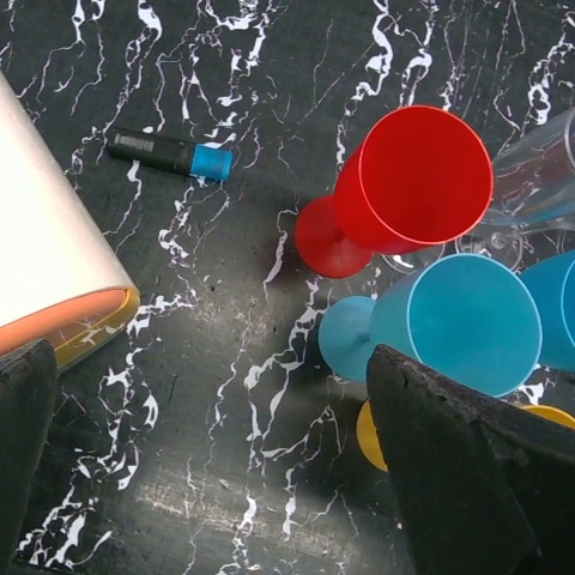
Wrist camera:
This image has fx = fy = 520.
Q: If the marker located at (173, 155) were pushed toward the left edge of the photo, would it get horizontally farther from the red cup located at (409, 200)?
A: Yes
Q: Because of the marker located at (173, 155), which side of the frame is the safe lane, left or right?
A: Right
